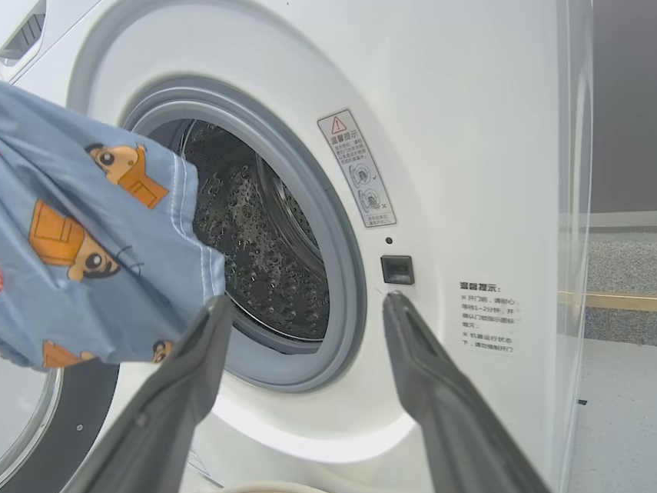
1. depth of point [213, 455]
Somewhere near 58.5 centimetres.
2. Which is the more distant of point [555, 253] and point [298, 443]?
It would be point [298, 443].
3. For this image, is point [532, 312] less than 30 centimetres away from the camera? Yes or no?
yes
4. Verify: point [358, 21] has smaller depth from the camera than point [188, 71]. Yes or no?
yes
